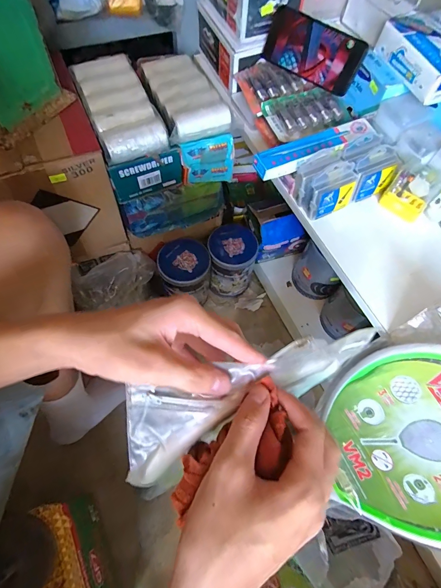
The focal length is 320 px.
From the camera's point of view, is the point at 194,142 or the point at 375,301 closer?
the point at 194,142

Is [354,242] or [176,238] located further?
[176,238]

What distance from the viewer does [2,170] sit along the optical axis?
0.428m

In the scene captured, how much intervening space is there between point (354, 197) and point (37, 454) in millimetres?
795

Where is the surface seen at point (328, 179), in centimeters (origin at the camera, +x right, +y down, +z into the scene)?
(15.9, -16.9, 46.9)

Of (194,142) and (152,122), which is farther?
(194,142)

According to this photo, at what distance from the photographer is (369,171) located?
1.575 ft

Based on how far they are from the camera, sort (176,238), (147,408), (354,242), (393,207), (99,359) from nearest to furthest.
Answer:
(99,359)
(147,408)
(393,207)
(354,242)
(176,238)

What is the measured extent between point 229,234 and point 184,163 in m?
0.223

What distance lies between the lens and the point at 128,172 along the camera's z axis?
504mm

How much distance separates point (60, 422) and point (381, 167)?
2.303ft

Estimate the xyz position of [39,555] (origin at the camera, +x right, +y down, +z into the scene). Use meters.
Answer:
(-0.238, 0.343, 0.420)

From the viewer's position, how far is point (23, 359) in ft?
0.771

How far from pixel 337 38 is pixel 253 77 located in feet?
0.456

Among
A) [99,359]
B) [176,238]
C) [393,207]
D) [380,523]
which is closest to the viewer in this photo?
[99,359]

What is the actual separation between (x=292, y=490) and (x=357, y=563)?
1.437ft

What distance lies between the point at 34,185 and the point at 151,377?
0.383 metres

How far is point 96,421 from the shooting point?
24.93 inches

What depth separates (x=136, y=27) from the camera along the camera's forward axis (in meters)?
0.619

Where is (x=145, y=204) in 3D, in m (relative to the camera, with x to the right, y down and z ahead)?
(-0.138, -0.164, 0.584)

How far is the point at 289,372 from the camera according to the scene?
0.261 m

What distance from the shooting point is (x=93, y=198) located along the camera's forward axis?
0.518m

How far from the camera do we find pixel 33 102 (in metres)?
0.459
